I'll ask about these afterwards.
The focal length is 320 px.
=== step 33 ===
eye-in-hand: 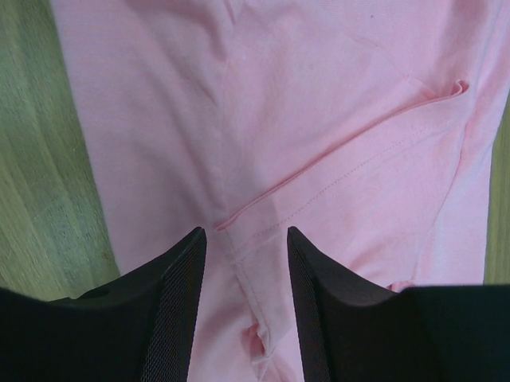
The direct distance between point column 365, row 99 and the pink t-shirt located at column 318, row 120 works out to 3.1 cm.
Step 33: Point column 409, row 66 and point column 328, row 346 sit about 17.1 cm from each other.
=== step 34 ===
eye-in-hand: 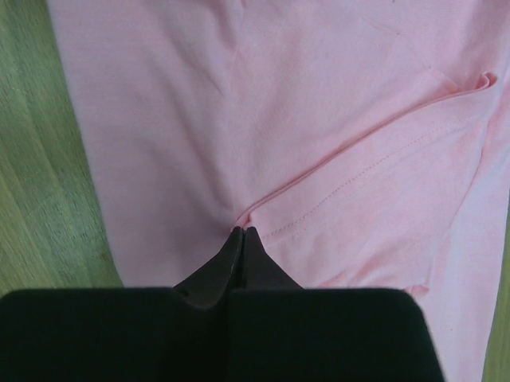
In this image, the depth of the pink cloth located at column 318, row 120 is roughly 15.3 cm.
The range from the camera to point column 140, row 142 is 13.4 cm.
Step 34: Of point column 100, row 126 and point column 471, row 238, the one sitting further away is point column 471, row 238.
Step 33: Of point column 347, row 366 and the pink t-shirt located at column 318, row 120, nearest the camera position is point column 347, row 366.
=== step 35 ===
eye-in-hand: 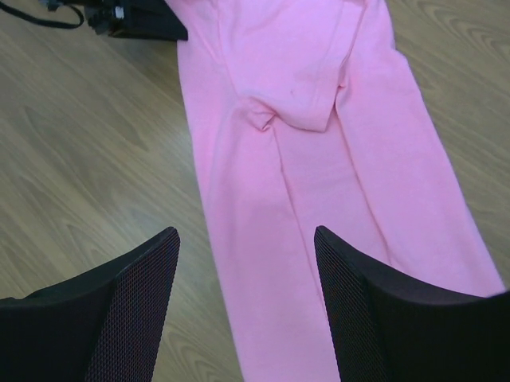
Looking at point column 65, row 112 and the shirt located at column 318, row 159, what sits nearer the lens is the shirt located at column 318, row 159.
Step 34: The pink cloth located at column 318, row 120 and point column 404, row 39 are 6.0 cm apart.
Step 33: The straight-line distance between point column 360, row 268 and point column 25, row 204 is 18.4 cm.
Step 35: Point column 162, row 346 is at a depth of 32.6 cm.
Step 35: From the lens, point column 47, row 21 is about 42.0 cm away.
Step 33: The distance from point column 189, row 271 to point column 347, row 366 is 6.9 cm.
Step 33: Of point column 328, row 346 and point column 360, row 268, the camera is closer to point column 328, row 346.
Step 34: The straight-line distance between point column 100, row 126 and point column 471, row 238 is 23.5 cm.
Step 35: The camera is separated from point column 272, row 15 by 36.9 cm.
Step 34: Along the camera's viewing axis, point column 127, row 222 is 14.2 cm out.
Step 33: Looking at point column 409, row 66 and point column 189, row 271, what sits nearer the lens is point column 189, row 271.
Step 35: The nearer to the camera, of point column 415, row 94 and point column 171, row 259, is point column 171, row 259.
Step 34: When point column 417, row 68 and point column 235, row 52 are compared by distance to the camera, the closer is point column 235, row 52.
